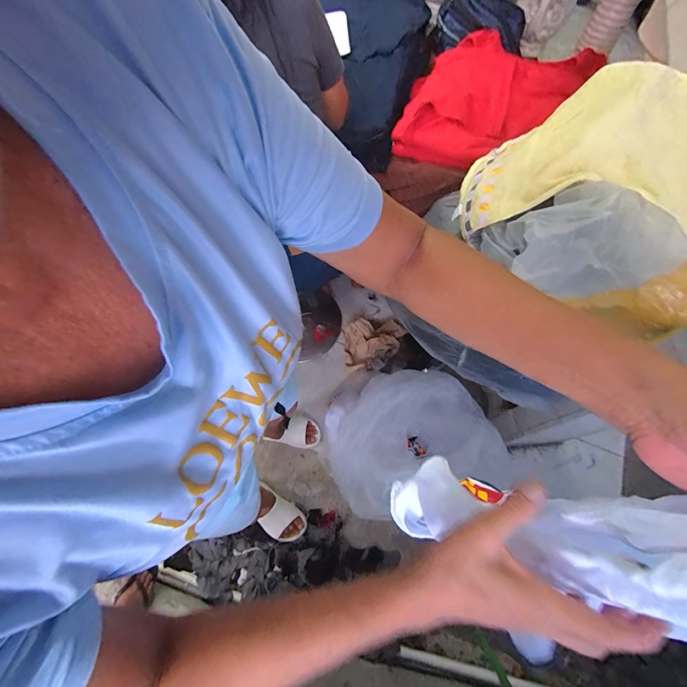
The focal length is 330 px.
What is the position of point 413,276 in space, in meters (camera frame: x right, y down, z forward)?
(0.065, -0.062, 0.303)

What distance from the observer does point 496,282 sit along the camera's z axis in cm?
25.9

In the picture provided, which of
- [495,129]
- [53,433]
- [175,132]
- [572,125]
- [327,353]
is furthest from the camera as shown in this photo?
[327,353]

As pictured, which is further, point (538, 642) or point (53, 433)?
point (538, 642)

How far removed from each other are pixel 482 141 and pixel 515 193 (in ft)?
1.03

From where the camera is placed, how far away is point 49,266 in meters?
0.13

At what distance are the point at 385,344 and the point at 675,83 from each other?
3.178 feet

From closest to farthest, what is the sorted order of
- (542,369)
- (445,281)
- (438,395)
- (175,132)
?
(175,132) → (542,369) → (445,281) → (438,395)

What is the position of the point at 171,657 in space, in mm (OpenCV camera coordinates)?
(-124, 226, 236)

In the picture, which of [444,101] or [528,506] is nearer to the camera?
[528,506]

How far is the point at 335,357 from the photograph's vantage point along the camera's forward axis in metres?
1.34

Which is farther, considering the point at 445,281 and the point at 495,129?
the point at 495,129

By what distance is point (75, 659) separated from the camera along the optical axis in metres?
0.17

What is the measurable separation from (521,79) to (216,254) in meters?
1.05

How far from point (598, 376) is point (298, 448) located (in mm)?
1095

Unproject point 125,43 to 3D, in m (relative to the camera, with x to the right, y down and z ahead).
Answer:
(-0.088, -0.121, 0.132)

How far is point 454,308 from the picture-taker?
27.8 centimetres

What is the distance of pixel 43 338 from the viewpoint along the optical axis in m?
0.13

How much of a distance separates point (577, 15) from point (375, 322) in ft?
5.69

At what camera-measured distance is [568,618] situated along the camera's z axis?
0.22 meters

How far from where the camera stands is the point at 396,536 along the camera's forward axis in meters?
1.10

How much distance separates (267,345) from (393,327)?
3.719ft

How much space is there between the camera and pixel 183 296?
0.559ft
